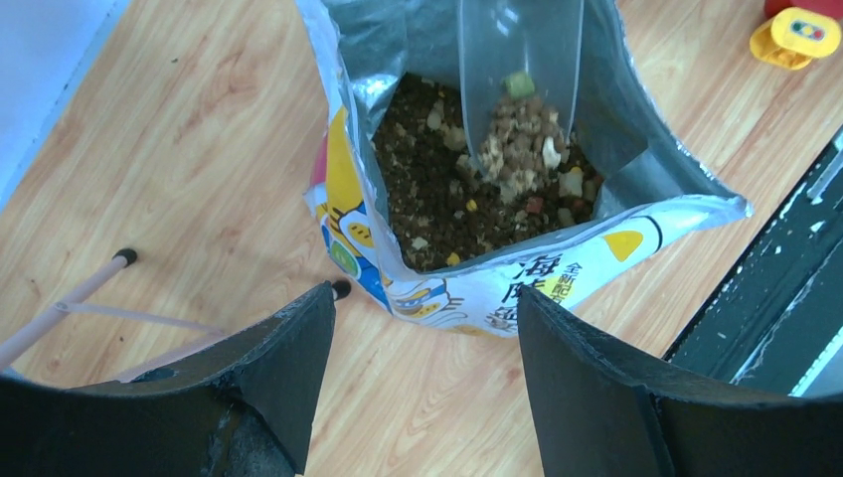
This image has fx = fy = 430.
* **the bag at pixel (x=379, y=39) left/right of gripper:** left
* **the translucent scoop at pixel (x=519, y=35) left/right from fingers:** 5.9 cm right
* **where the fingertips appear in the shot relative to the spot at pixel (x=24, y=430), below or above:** above
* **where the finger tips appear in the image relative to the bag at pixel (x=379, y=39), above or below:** below
